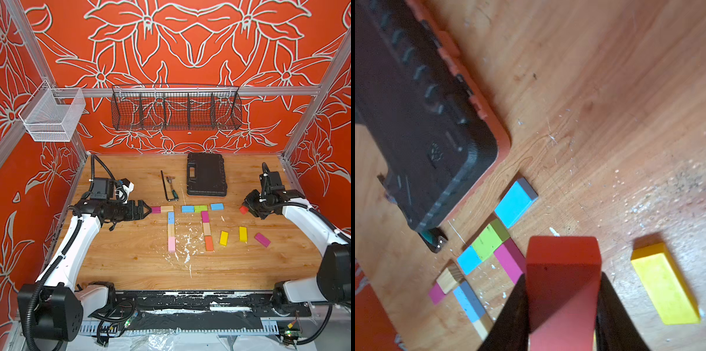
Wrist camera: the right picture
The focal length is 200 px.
Which is nearer to us in this shot, the surface at (x=535, y=176) or the red block near (x=562, y=267)?
The red block near (x=562, y=267).
What is the direct line distance between the red block near (x=562, y=267) and the surface at (x=424, y=41)?
9.8 inches.
Tell me if the surface at (x=604, y=193) is farther away than the surface at (x=446, y=255).
No.
Along the viewing direction, how far away is the surface at (x=424, y=41)?
8.7 inches.
Please compute the straight-line distance between the surface at (x=446, y=255) and the surface at (x=541, y=39).
14.4 inches.
